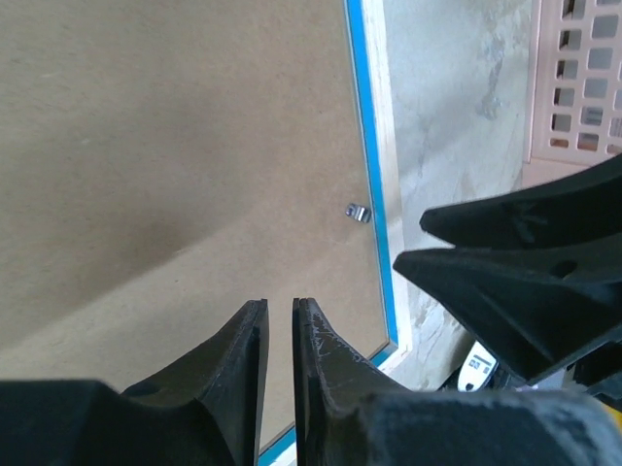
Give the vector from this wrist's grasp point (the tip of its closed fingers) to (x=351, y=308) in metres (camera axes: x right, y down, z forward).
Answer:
(0.036, 0.021, 0.114)

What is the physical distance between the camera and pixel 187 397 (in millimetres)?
64

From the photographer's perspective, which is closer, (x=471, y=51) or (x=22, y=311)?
(x=22, y=311)

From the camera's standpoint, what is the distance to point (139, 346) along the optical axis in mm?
175

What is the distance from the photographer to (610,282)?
0.430 feet

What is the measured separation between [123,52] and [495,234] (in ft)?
0.60

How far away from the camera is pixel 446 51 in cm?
26.1

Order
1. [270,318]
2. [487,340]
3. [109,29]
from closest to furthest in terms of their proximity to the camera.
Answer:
[109,29]
[487,340]
[270,318]

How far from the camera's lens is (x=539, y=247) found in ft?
0.66

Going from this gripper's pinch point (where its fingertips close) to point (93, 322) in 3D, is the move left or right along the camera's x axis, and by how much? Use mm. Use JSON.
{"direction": "left", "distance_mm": 74}

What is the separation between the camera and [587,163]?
339mm

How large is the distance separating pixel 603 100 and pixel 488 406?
14.22 inches

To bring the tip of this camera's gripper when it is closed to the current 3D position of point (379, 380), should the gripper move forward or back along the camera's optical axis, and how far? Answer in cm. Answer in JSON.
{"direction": "back", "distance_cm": 6.9}

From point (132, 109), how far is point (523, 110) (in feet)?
1.04

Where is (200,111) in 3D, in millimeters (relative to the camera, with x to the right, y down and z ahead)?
(-44, -48, 165)

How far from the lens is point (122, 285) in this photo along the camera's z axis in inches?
6.41

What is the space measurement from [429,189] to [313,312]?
0.19 meters

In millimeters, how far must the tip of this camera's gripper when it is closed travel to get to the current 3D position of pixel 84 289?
75

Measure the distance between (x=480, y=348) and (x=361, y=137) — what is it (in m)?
0.26

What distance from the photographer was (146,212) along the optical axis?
16.1cm

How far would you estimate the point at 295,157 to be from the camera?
0.655 feet

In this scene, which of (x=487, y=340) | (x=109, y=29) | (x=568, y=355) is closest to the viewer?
(x=109, y=29)

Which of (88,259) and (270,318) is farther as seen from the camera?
(270,318)

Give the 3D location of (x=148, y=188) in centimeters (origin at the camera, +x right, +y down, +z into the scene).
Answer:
(-6.2, -1.7, 15.9)

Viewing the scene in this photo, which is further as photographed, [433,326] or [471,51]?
[433,326]

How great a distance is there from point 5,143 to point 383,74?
171 millimetres

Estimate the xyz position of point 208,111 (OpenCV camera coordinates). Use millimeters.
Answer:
(-41, -49, 167)
